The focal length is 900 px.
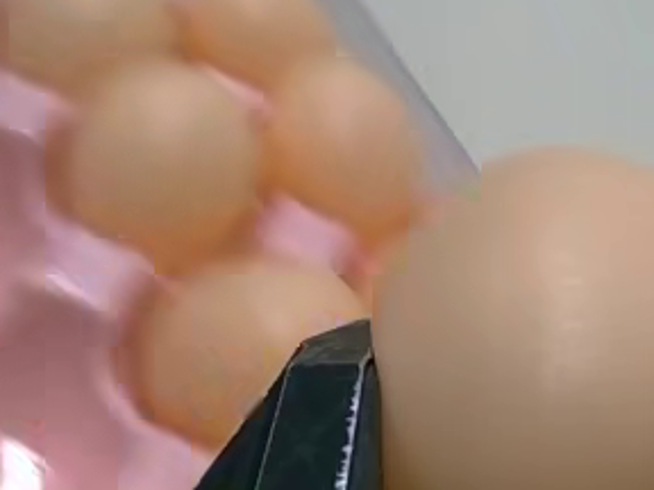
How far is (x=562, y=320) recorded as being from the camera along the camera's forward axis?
0.238ft

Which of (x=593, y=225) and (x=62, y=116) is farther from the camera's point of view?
(x=62, y=116)

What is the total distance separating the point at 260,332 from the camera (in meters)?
0.171

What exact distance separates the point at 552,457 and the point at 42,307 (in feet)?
0.417

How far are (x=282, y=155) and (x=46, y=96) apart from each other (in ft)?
0.176

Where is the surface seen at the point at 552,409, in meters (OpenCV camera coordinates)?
(0.018, 0.013, 0.070)

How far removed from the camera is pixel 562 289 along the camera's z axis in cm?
7.4

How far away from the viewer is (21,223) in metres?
0.192

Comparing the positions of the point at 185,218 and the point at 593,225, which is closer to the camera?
the point at 593,225

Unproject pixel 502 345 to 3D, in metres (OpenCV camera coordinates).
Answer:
(0.015, 0.008, 0.073)

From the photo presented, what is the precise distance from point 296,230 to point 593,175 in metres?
0.123

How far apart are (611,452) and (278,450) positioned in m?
0.027

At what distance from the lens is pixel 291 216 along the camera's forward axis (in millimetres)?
204

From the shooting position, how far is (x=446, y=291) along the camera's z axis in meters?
0.080

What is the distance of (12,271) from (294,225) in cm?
5.7

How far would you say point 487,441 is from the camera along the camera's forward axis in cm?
7.2

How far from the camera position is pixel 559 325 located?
0.072 meters

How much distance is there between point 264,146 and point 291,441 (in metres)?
0.155

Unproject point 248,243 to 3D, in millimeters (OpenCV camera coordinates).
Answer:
(-16, 0, 195)

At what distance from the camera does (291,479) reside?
6.7 cm
